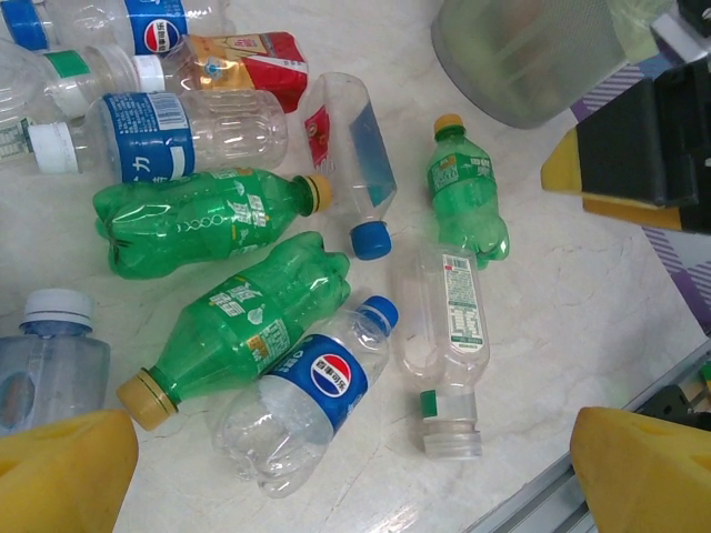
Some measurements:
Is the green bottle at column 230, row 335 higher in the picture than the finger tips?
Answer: yes
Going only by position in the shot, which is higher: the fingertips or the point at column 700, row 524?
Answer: the fingertips
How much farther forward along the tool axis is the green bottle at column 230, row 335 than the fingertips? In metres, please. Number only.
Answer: 0.136
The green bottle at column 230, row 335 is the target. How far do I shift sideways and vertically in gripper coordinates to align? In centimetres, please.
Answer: left 6.7, down 7.0
